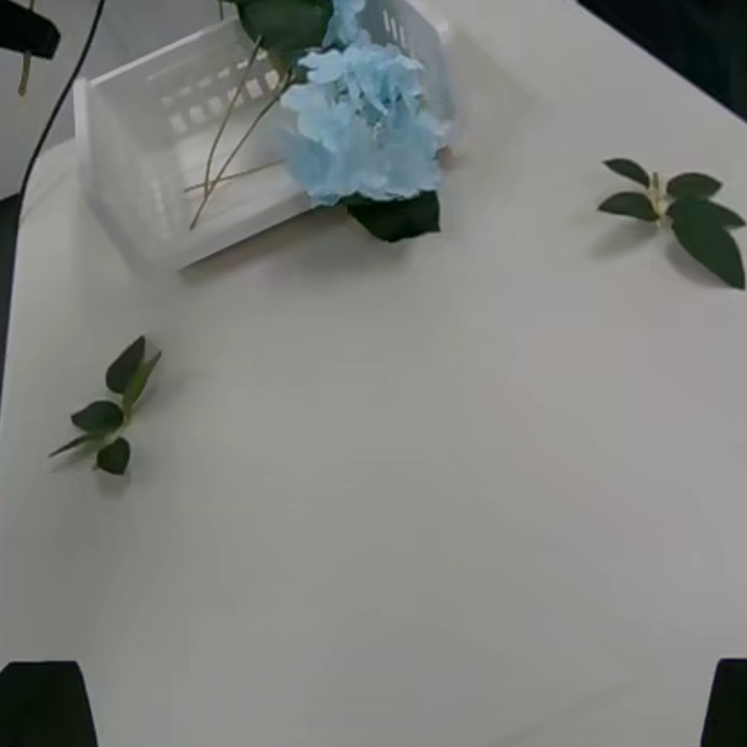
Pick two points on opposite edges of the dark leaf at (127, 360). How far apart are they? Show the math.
True span ≈ 5.6 cm
Opposite edges: (111, 389), (141, 337)
Span in pixels = √((141 - 111)² + (389 - 337)²) = 60 px
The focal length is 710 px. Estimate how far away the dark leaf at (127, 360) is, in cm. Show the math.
Depth = focal length · true span / span in pixels = 710 · 5.6 / 60 = 66.3 cm
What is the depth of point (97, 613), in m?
0.486
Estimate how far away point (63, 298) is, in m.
0.736
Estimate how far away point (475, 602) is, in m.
0.421
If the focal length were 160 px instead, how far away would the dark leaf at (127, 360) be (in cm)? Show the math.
Depth = focal length · true span / span in pixels = 160 · 5.6 / 60 = 14.9 cm
